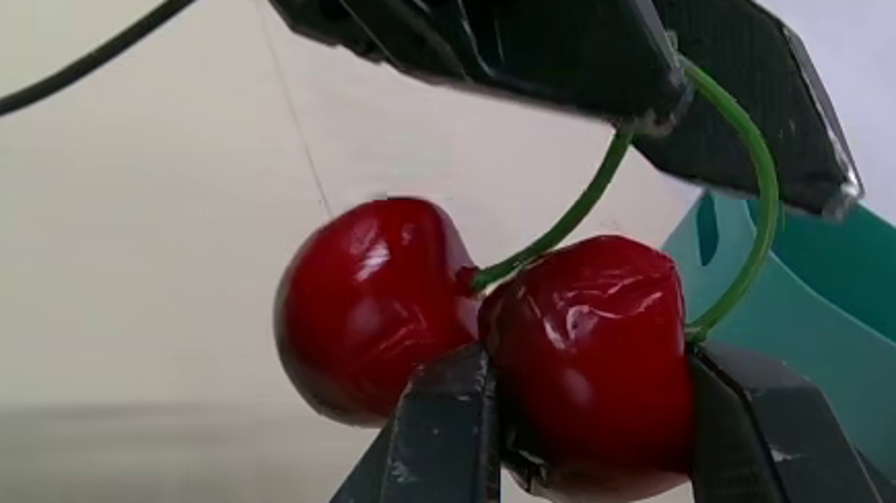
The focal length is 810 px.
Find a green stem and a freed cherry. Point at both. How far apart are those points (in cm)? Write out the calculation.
Green stem: pixel (769, 186), depth ≈ 9.3 cm
Freed cherry: pixel (375, 297), depth ≈ 9.9 cm
Difference in the image plane ≈ 4.8 cm
Depth difference = 9.9 − 9.3 = 0.6 cm
Straight-line distance = √(difference in the image plane² + depth difference²) = √(4.8² + 0.6²) = 4.8 cm
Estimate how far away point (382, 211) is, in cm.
10.2
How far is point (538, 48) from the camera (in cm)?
8.7
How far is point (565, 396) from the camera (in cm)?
8.5
